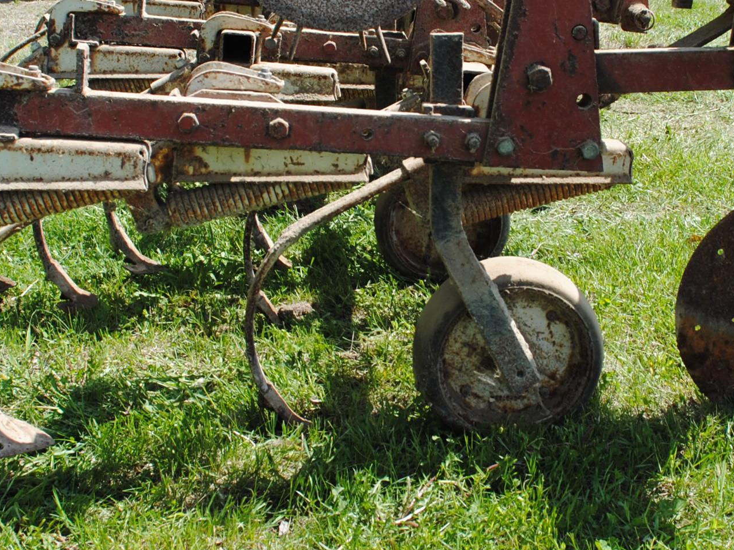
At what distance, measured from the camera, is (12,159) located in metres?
3.02

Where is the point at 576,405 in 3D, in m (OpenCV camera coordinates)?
(0.68, 0.42, 3.61)

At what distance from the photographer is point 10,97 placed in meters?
3.01

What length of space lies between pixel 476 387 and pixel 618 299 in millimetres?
1311

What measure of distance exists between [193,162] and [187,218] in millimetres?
273

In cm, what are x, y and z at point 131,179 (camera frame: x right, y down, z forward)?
(-65, -27, 311)

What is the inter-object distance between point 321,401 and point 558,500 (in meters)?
0.98

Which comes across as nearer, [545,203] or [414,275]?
[545,203]

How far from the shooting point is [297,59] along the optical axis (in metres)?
4.92

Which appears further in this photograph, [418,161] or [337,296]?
[337,296]

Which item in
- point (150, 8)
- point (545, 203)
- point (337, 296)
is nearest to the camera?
point (545, 203)

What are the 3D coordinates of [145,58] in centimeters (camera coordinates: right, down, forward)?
(-93, -91, 468)

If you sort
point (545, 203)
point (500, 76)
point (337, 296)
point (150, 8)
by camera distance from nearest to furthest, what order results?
point (500, 76) < point (545, 203) < point (337, 296) < point (150, 8)

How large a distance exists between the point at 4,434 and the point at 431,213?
151 cm

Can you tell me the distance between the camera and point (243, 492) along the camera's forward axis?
11.2 ft

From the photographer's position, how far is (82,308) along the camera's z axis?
4.73 m

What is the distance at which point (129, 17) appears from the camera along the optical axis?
5.08m

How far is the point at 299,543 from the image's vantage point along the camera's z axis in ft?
10.4

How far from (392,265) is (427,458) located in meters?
1.66

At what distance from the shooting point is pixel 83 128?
3.05 meters

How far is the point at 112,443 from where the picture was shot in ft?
11.9

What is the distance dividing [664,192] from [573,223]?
74 cm

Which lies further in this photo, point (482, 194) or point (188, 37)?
point (188, 37)
